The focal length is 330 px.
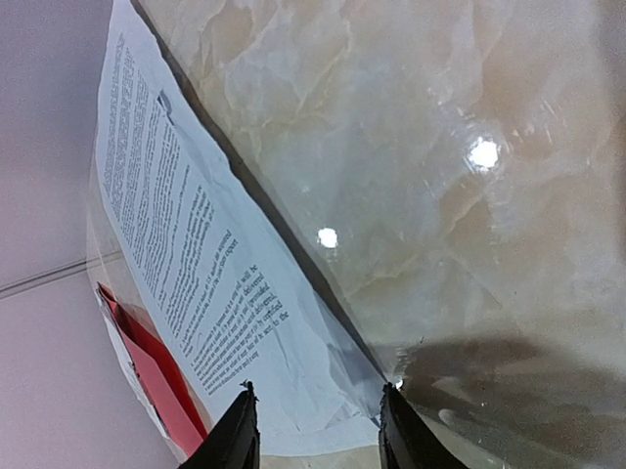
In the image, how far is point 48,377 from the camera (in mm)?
657

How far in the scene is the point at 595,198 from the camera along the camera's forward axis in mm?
49

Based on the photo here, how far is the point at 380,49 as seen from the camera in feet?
0.23

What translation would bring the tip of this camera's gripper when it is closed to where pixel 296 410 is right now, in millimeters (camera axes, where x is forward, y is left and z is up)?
(51, 10, -32)

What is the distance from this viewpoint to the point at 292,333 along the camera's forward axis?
0.13 metres

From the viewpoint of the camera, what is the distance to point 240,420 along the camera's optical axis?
0.254ft

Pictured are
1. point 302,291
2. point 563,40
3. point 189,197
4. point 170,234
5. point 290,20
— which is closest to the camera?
point 563,40

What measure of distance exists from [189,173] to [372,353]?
11.6cm

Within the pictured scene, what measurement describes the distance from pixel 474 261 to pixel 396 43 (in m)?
0.05

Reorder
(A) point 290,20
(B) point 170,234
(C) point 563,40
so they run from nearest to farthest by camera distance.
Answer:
(C) point 563,40 < (A) point 290,20 < (B) point 170,234

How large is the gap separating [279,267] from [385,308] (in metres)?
0.04

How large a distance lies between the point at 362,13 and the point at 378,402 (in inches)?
4.69

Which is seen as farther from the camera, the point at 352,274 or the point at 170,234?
the point at 170,234

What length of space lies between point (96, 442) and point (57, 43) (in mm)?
967

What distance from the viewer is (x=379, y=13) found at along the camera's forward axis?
0.07 metres

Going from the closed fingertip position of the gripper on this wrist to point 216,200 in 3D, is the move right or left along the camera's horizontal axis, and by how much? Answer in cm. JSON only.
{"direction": "left", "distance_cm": 4.4}

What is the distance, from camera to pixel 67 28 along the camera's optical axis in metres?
0.20

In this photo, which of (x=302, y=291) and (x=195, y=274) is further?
(x=195, y=274)

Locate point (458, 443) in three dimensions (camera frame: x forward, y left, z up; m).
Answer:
(0.084, -0.045, -0.066)

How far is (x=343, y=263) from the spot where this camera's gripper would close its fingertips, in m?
0.04

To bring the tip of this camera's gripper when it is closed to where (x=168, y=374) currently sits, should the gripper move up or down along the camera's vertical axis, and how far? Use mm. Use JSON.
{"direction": "down", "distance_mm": 90}

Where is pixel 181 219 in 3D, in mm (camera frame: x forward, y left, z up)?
(172, 72, 8)

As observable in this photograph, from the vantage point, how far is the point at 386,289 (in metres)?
0.09

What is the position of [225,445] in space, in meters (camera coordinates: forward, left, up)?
(0.065, 0.021, -0.049)

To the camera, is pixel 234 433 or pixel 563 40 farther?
pixel 234 433

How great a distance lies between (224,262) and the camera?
5.91 inches

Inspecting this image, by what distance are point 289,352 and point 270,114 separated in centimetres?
9.3
